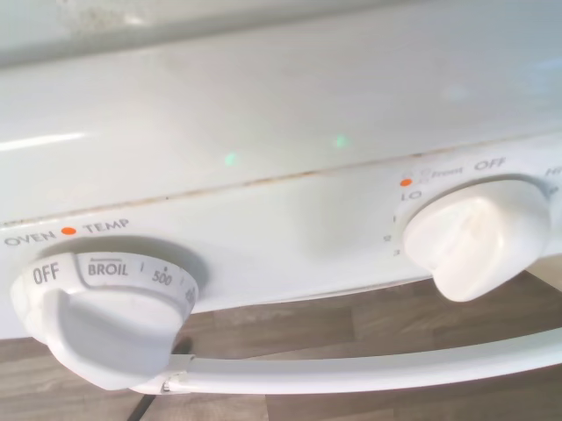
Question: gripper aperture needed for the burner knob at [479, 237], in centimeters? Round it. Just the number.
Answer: 5

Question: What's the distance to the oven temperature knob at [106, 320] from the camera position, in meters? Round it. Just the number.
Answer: 0.17

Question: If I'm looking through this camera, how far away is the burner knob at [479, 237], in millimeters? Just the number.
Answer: 170

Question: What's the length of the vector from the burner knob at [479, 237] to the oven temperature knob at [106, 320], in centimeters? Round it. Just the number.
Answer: 12

